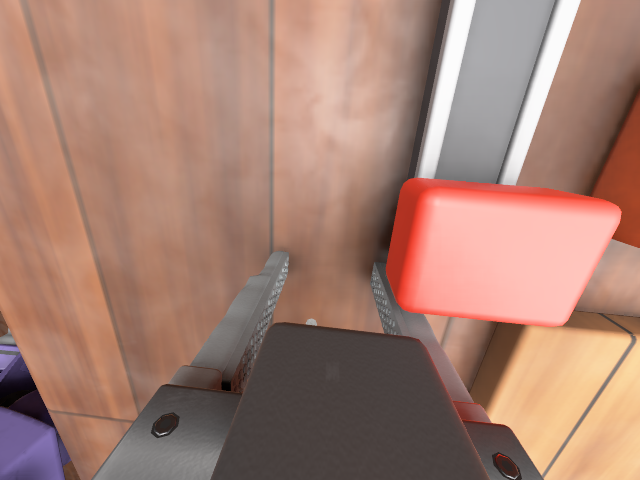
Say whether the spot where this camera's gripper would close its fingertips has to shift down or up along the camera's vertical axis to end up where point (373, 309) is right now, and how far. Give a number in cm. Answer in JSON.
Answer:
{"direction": "down", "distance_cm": 3.1}

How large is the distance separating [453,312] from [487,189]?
0.046 metres

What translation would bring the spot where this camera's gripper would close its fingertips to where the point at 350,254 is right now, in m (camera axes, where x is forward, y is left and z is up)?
(-0.004, -0.013, 0.009)

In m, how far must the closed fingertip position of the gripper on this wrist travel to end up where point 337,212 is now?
0.039

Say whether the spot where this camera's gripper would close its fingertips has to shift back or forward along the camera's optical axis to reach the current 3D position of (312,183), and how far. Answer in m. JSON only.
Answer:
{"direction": "back", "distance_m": 0.018}

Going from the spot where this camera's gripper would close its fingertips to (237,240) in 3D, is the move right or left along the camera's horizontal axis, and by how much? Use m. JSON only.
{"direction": "left", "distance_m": 0.063}

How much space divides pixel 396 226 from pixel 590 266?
0.210 ft

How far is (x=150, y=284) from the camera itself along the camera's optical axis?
0.185 metres

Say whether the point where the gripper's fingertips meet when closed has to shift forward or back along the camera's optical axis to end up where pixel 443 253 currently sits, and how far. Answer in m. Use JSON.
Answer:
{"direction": "back", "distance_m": 0.083}

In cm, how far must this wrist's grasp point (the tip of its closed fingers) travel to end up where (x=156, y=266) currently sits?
12.6

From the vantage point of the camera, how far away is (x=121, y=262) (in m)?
0.180

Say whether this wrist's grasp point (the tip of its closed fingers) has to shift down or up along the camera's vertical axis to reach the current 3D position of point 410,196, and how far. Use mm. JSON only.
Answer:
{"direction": "up", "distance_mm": 35}

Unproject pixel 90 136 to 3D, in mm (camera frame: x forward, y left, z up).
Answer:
(149, 139, 63)

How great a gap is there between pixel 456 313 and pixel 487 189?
46mm

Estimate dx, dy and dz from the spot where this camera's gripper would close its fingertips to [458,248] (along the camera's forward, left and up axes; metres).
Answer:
(-0.084, -0.040, 0.016)

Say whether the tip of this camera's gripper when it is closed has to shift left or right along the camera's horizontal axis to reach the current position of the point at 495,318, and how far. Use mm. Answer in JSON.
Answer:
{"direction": "right", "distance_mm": 59}

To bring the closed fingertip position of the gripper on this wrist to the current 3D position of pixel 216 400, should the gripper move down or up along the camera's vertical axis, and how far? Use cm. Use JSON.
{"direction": "down", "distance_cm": 1.6}

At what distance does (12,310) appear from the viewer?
0.204 metres

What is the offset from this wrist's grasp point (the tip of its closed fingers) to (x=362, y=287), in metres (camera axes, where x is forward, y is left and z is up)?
(0.005, -0.023, -0.014)

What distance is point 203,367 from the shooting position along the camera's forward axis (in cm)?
7.1
